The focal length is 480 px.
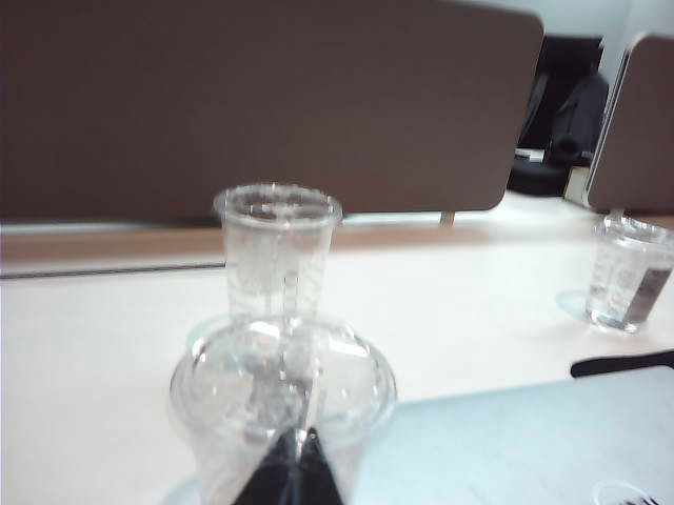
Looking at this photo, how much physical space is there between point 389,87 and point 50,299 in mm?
486

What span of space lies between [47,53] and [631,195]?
0.99m

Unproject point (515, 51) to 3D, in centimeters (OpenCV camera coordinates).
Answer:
(24.7, -29.7, 70.2)

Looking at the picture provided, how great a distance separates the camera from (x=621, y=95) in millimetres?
844

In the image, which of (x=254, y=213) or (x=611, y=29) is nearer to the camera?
(x=254, y=213)

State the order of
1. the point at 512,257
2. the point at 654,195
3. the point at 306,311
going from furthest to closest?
1. the point at 654,195
2. the point at 512,257
3. the point at 306,311

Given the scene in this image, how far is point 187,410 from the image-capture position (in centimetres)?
18.0

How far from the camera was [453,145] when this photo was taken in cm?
75.0

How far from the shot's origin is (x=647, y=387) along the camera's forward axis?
396mm

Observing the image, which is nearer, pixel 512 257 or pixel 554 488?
pixel 554 488

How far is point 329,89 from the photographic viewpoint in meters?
0.64

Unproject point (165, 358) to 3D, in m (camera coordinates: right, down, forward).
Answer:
(-0.153, 0.089, 0.407)

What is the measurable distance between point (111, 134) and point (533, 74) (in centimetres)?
60.3

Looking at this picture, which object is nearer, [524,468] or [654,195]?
[524,468]

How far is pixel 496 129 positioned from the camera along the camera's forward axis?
0.76 meters

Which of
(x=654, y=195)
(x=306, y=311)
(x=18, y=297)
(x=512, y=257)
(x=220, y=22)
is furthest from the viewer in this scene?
(x=654, y=195)

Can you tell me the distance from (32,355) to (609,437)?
44.7cm

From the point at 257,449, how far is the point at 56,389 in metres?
0.27

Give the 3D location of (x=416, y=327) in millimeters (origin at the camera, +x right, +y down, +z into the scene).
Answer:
(73, 76, 493)

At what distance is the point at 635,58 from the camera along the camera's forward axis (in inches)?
32.14

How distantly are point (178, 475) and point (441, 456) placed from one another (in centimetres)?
16.6

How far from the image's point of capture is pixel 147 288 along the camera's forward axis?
51.2cm

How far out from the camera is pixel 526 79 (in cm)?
73.2
